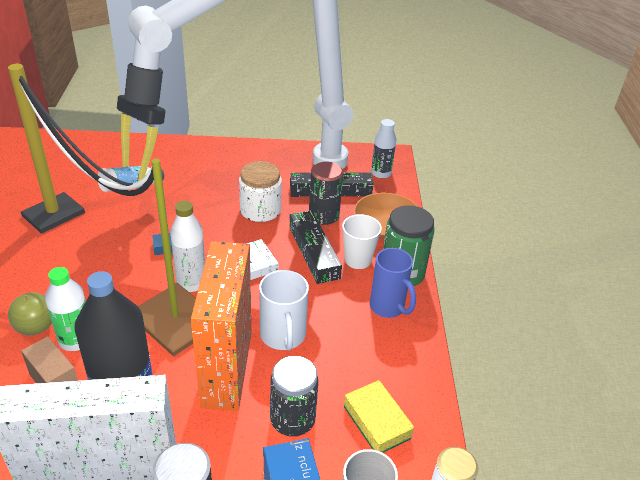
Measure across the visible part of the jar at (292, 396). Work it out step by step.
True span: about 6.8 cm
Opposite edges: (270, 396), (316, 396)
Span in pixels = 316 - 270 = 46 px
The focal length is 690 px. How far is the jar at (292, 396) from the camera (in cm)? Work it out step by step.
Depth = focal length * true span / span in pixels = 690 * 6.8 / 46 = 102.0 cm
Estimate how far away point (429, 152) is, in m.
2.861
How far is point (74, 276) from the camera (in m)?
1.301
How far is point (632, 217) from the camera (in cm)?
259.6
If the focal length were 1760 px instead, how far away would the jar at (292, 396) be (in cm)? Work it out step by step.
Depth = focal length * true span / span in pixels = 1760 * 6.8 / 46 = 260.2 cm
